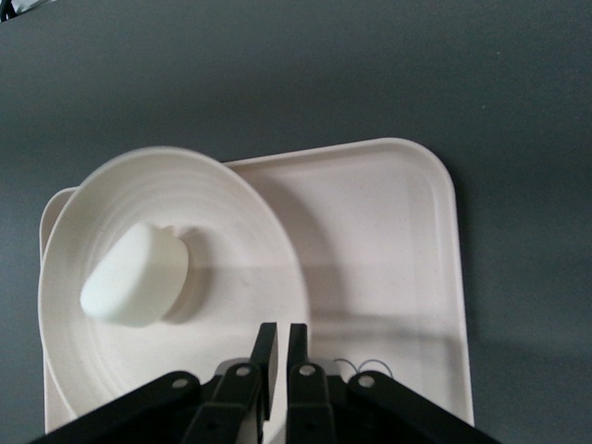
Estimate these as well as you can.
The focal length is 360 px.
**How far back from the lens is the spot at (126,333)? Reply in plain English.**
Approximately 26.1 cm.

**How far back from the lens is the spot at (178,268)? Reply in plain English.**
Approximately 22.2 cm.

**How far back from the lens is the spot at (4,171)? Reply in plain English.**
Approximately 31.7 cm.

**How far back from the lens is the spot at (255,278)? Reply in plain English.**
Approximately 23.1 cm.

